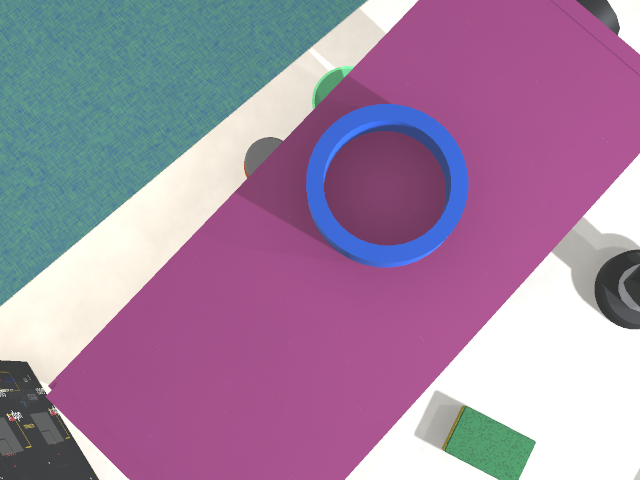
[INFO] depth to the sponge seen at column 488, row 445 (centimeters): 108
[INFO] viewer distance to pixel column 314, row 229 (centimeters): 56
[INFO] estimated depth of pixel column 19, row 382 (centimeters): 106
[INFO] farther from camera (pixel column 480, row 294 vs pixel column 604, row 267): pixel column 604, row 267
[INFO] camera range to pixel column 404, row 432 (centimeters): 112
